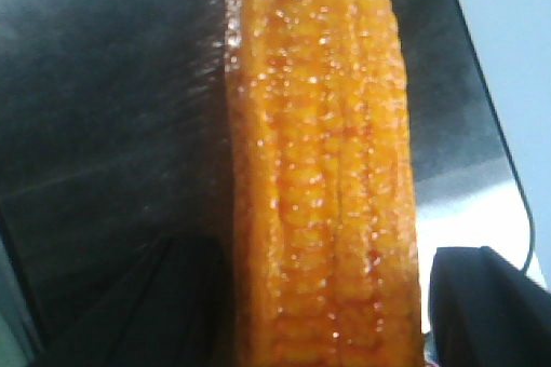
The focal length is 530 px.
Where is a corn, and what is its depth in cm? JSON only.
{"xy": [330, 339], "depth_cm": 10.0}
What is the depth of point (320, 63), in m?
0.108
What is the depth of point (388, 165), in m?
0.110
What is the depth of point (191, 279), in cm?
9.8
